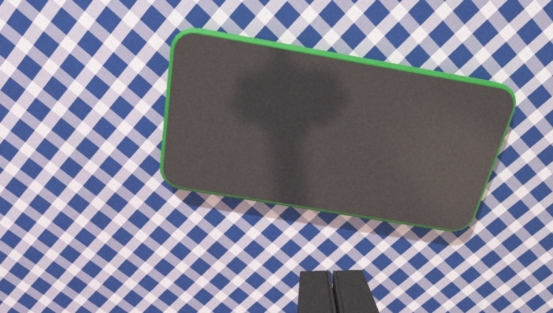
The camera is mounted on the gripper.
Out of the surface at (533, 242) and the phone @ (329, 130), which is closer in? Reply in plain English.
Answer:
the phone @ (329, 130)
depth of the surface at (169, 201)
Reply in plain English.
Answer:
Looks like 8.3 inches.
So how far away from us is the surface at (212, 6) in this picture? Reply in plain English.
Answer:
Its depth is about 7.1 inches.
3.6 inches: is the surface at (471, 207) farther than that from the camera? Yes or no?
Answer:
yes
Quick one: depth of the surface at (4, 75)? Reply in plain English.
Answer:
7.5 inches from the camera.
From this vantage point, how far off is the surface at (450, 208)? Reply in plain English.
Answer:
About 8.1 inches from the camera.
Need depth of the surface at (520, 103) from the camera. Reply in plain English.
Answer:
Roughly 7.7 inches from the viewpoint.
